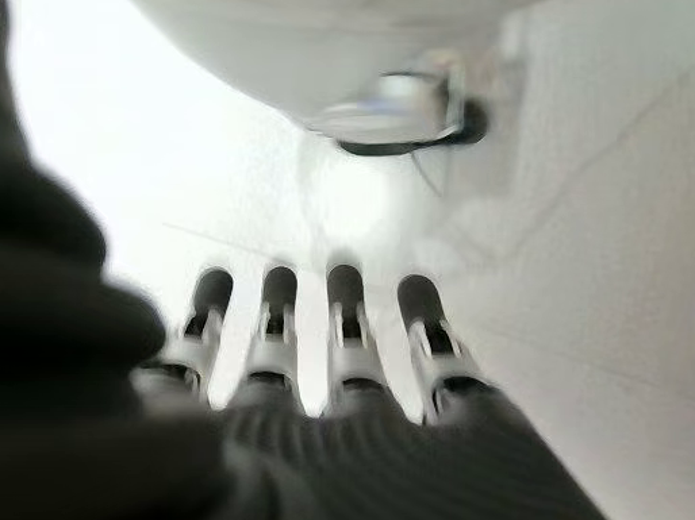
How far is it from the surface at (668,318) over to the surface at (680,223)?
1) 10.6 cm 2) 2.5 cm 3) 5.2 cm
1

Under 70 cm from the camera, the surface at (680,223)?
1) Yes 2) No
1

What distance separates the surface at (637,100) from the surface at (300,172)?
1) 128.4 cm 2) 67.8 cm 3) 35.8 cm 4) 18.9 cm
3

What's the camera's distance to the surface at (615,70)?
1) 67.5 cm 2) 46.9 cm
2

Range to the surface at (300,172)?
1) 52.0 cm 2) 238.5 cm 3) 111.4 cm
1

Distance of the surface at (668,318) from the lens?
1) 51.2 cm 2) 83.5 cm
1

